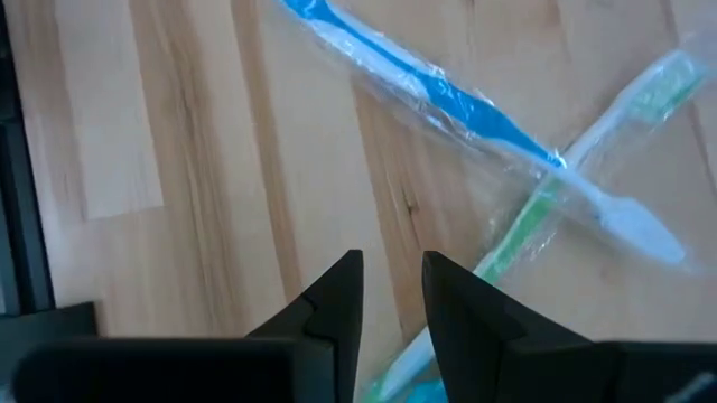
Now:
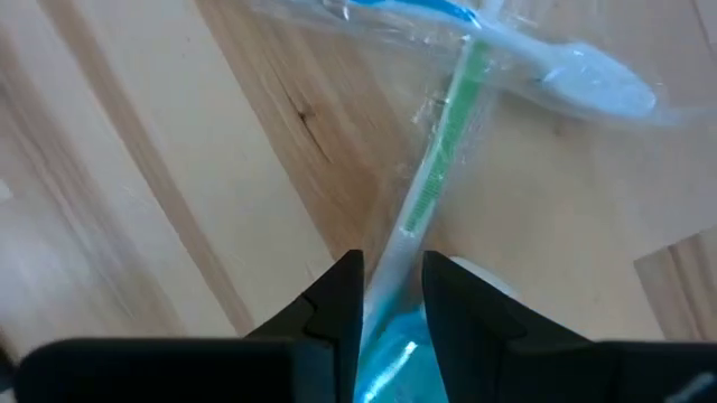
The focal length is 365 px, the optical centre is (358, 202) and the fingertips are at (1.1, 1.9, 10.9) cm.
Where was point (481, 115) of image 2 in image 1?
[545, 236]
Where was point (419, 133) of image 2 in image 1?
[493, 231]
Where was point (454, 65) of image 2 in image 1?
[532, 190]
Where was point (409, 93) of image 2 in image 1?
[492, 204]
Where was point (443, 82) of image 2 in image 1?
[521, 200]
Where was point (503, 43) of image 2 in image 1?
[574, 183]
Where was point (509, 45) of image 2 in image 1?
[578, 187]
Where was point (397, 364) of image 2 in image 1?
out of view
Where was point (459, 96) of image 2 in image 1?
[532, 214]
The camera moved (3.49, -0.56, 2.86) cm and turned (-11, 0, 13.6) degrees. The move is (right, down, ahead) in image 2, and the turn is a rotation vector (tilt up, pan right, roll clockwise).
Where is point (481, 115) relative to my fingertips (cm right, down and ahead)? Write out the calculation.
Match in image 1: (545, 236)
Lens distortion: small
Without the rotation = (545, 236) rotated by (11, 0, -13.6) degrees = (542, 121)
Shift in x = 542 − 481 = 61 px
Pixels from centre = 542 − 358 = 184 px
Depth = (focal length × move right − pixels from centre × move ahead) / shift = (365 × 3.49 − 184 × 2.86) / 61 = (1273.85 − 526.24) / 61 = 747.61 / 61 = 12.3 cm
Right of the camera = (x − centre x) × depth / focal length = (481 − 358) × 12.3 / 365 = 4.1 cm
Down from the camera = (y − centre y) × depth / focal length = (115 − 202) × 12.3 / 365 = -2.9 cm
Offset = (right, down, depth) − fingertips = (4.1, -2.9, 12.3) − (1.1, 1.9, 10.9) = (3.0, -4.8, 1.4) cm
Between the fingers? no
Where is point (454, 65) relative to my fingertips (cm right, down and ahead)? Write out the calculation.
Match in image 1: (532, 190)
Lens distortion: small
Without the rotation = (532, 190) rotated by (11, 0, -13.6) degrees = (522, 76)
Shift in x = 522 − 454 = 68 px
Pixels from centre = 522 − 358 = 164 px
Depth = (focal length × move right − pixels from centre × move ahead) / shift = (365 × 3.49 − 164 × 2.86) / 68 = (1273.85 − 469.04) / 68 = 804.81 / 68 = 11.8 cm
Right of the camera = (x − centre x) × depth / focal length = (454 − 358) × 11.8 / 365 = 3.1 cm
Down from the camera = (y − centre y) × depth / focal length = (65 − 202) × 11.8 / 365 = -4.4 cm
Offset = (right, down, depth) − fingertips = (3.1, -4.4, 11.8) − (1.1, 1.9, 10.9) = (2.0, -6.3, 0.9) cm
Between the fingers? no
